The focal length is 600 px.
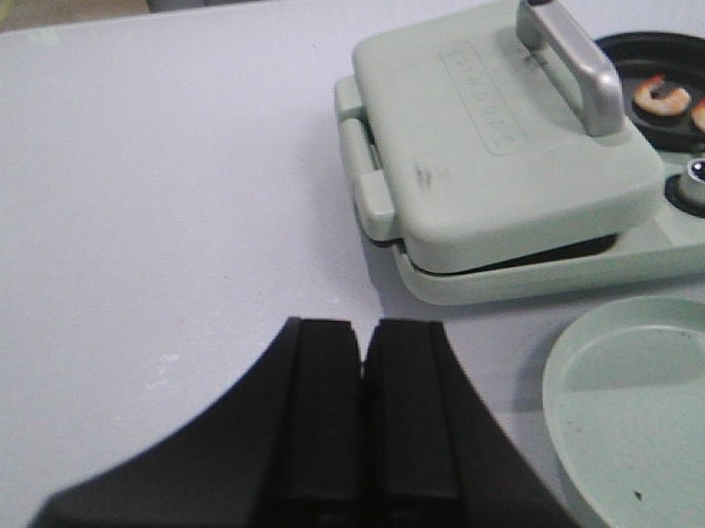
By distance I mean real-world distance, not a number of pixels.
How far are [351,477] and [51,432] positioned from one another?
0.371 m

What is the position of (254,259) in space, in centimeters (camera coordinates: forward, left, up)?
(48.2, 7.8, 0.4)

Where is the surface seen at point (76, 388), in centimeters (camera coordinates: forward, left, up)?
(40.9, 18.2, -8.1)

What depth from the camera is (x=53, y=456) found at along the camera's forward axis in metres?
0.377

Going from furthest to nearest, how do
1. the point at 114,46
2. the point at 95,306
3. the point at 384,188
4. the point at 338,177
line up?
the point at 114,46 → the point at 338,177 → the point at 95,306 → the point at 384,188

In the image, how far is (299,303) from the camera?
1.471 feet

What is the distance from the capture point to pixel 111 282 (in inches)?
18.63

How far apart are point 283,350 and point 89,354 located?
1.212ft

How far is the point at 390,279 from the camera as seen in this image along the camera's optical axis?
1.506 ft

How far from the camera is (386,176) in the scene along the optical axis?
408 mm

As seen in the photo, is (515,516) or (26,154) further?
(26,154)

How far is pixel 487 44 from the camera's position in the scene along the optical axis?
46.4 centimetres

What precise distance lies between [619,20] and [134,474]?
0.800 metres

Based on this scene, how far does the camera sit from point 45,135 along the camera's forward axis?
619 mm

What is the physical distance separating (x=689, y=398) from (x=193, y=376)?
31.5cm

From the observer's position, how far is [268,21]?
2.541 feet

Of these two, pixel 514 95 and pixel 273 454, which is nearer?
pixel 273 454

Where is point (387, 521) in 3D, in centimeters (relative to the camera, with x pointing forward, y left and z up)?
(7.4, -0.4, -3.0)

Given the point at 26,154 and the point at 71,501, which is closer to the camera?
the point at 71,501

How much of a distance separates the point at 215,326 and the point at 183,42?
462 mm

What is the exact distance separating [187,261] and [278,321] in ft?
0.331

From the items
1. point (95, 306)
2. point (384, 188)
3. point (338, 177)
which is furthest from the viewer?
point (338, 177)

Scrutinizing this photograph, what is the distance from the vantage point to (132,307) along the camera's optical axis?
455 millimetres
